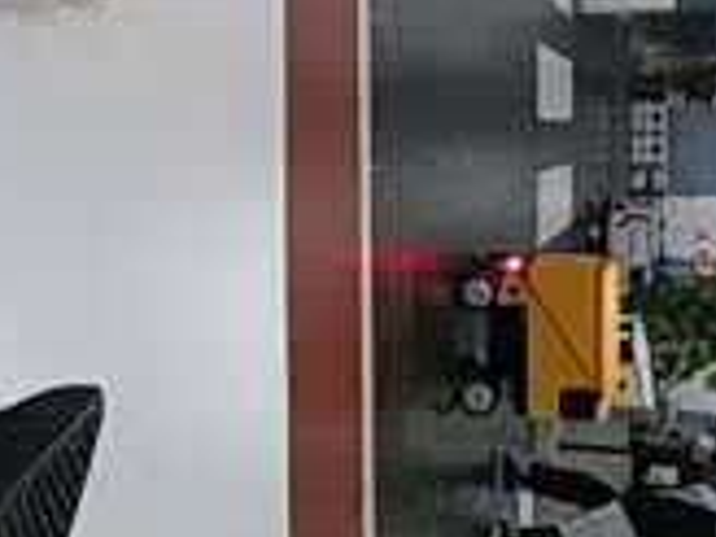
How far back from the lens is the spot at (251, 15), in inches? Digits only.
21.6
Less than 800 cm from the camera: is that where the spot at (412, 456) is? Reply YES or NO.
YES
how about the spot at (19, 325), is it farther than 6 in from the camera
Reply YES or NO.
YES
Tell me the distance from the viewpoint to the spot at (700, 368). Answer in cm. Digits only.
886.5
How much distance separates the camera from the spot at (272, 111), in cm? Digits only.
58.4
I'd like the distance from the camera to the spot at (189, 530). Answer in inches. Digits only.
20.4
